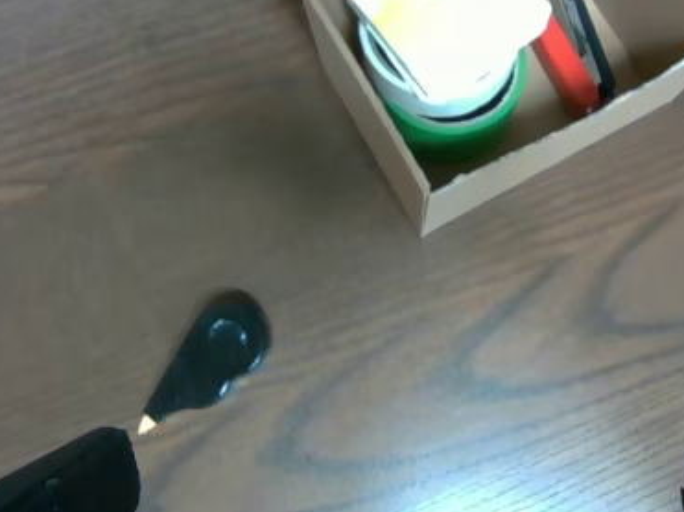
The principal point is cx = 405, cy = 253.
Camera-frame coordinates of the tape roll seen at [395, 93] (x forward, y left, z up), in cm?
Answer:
(31.4, 0.6, 8.4)
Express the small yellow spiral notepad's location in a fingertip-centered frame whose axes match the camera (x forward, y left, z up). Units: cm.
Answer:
(21.0, -2.5, 15.8)
